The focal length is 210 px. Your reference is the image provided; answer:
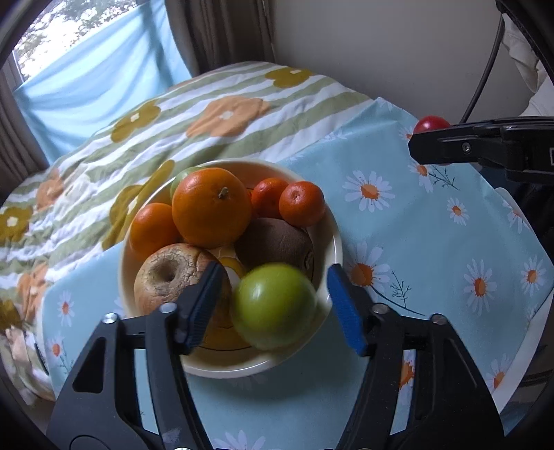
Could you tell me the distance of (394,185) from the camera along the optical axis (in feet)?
0.738

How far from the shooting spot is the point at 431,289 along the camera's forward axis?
0.155 metres

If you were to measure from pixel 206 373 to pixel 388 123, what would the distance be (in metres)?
0.395

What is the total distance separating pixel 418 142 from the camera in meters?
0.096

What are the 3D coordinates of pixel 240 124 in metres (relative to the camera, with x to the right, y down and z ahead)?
(-0.107, -0.264, 0.603)

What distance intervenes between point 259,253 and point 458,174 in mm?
303

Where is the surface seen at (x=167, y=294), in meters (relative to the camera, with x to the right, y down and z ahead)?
(-0.064, 0.049, 0.108)

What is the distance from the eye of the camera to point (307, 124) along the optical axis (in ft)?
1.888

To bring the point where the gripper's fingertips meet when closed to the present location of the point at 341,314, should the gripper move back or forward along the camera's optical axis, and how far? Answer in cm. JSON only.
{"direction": "back", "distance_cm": 4.6}

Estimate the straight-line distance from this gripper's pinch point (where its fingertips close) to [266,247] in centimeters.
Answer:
2.4

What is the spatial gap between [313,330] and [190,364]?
0.090 meters

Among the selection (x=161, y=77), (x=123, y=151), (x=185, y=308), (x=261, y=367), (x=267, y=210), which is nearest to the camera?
(x=185, y=308)

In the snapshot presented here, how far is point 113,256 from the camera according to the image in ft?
0.661

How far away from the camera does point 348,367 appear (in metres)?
0.130

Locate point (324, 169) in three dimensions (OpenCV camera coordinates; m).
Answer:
(0.058, -0.050, 0.245)

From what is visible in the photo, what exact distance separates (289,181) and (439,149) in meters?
0.135

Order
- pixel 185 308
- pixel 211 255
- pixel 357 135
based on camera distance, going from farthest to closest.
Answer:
pixel 357 135 > pixel 211 255 > pixel 185 308

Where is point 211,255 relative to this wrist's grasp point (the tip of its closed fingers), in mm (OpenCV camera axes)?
(-44, -4, 9)

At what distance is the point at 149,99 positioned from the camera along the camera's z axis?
828 millimetres

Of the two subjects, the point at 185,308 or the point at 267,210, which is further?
the point at 267,210

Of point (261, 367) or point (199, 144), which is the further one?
point (199, 144)

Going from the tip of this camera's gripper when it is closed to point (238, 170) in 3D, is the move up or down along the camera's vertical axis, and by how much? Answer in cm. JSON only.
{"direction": "up", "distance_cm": 7.7}

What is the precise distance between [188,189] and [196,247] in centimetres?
4.0

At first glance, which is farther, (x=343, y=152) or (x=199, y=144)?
(x=199, y=144)

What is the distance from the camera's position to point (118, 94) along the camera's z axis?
88.9 centimetres

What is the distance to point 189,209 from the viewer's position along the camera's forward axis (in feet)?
0.432

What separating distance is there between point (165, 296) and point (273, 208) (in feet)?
0.364
